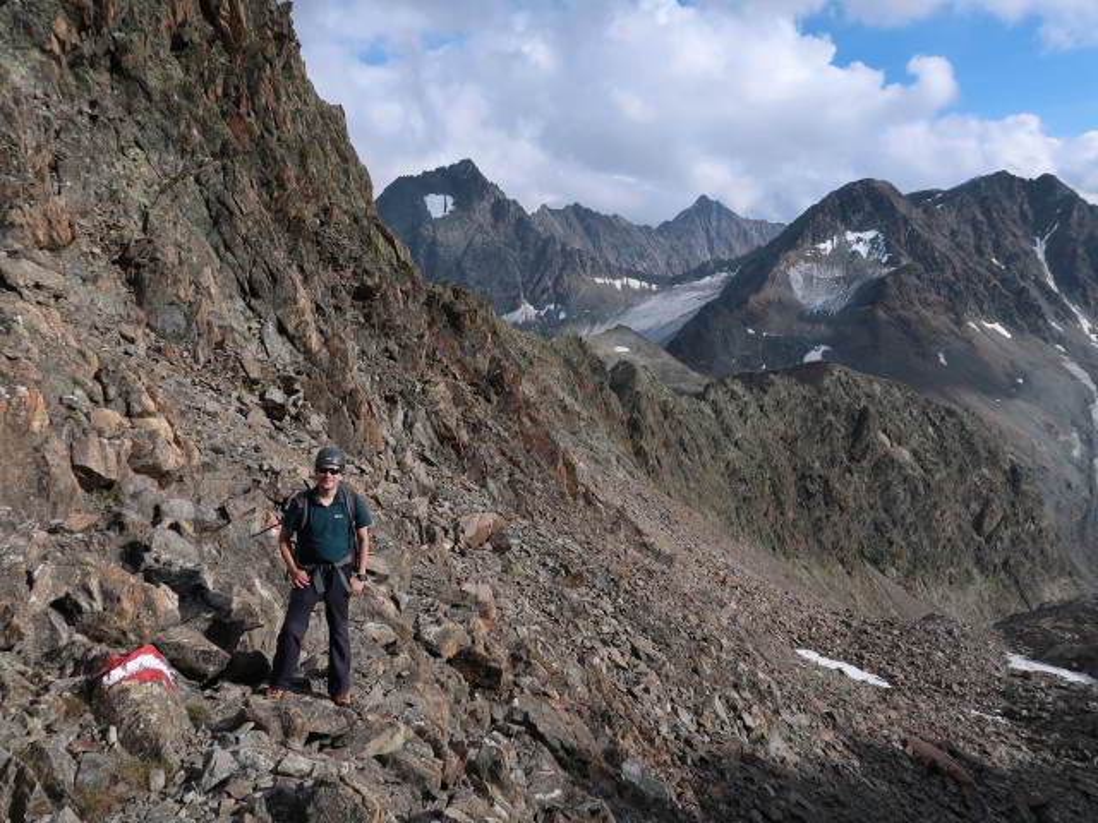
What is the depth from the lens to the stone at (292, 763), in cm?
613.7
